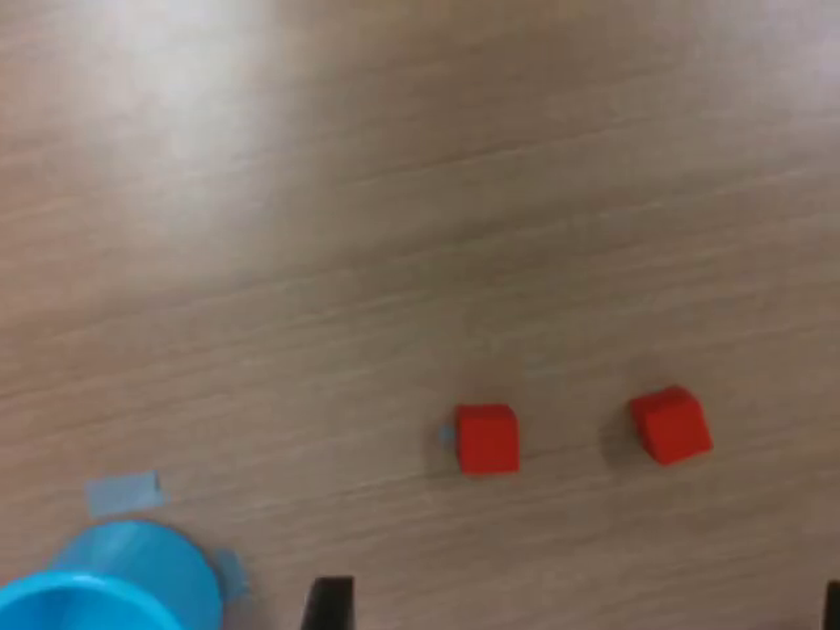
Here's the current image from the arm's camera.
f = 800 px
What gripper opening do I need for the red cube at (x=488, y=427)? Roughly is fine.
3 cm
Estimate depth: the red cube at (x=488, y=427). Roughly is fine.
35 cm
